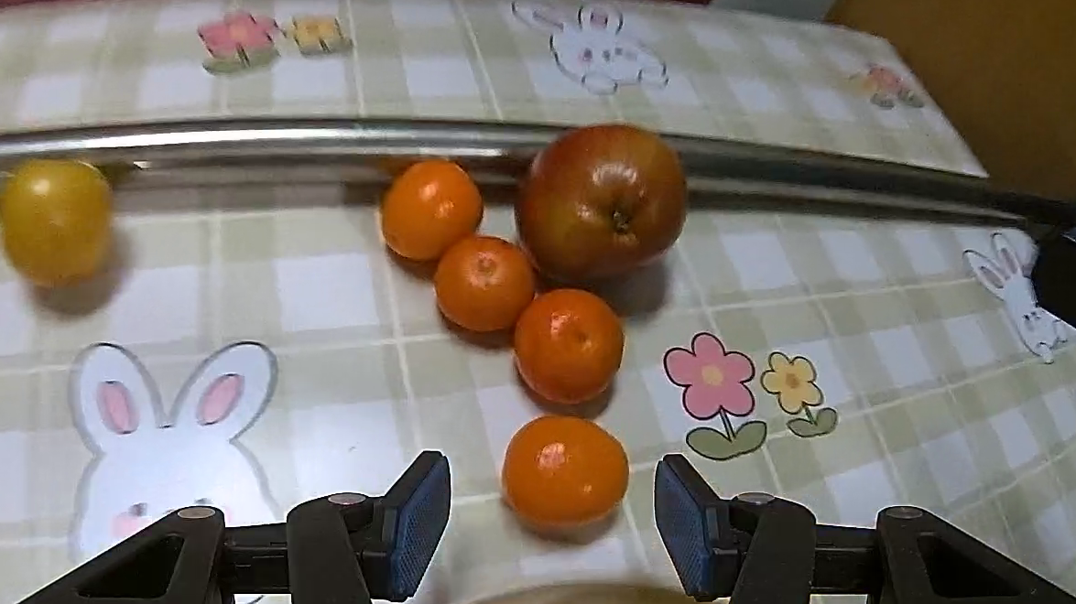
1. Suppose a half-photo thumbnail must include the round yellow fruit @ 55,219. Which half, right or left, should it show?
Left
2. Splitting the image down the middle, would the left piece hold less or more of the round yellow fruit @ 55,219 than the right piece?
More
